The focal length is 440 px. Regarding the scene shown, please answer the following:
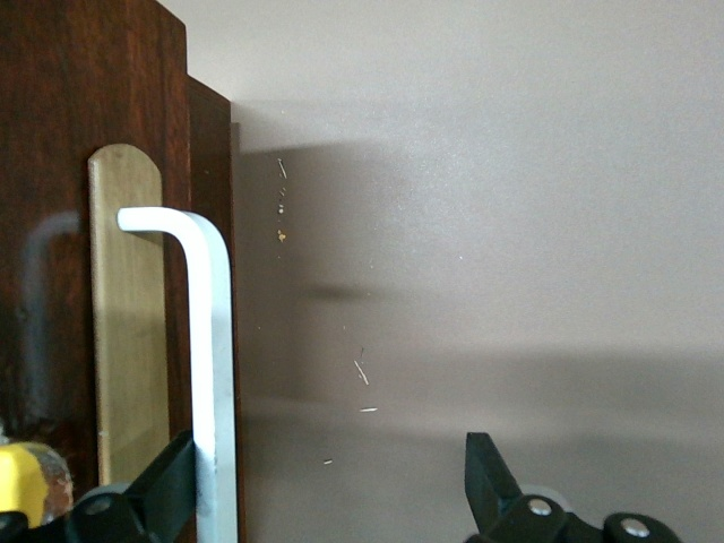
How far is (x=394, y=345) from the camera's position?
0.893 feet

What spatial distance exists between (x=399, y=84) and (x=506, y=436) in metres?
0.219

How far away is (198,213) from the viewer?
251 mm

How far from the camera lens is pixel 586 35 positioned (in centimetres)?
23.6

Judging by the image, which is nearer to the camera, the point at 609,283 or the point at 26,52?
the point at 26,52

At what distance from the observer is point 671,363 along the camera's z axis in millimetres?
232

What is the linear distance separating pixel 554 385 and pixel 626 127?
14.6 centimetres

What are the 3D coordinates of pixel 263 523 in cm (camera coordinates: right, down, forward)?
(-7.1, 17.1, 30.2)

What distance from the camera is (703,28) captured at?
0.222 metres

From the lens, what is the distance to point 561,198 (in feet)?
0.797

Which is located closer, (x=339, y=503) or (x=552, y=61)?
(x=552, y=61)

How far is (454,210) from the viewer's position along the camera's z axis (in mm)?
259

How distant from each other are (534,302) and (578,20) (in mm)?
156

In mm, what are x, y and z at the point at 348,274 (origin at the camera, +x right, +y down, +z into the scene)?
(-10, -1, 278)

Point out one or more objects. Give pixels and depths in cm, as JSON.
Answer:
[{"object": "white handle", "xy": [210, 373], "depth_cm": 13.2}]

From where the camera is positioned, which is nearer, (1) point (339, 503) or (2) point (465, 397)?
(2) point (465, 397)

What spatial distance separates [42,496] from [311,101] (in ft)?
0.790

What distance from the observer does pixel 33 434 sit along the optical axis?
131 mm
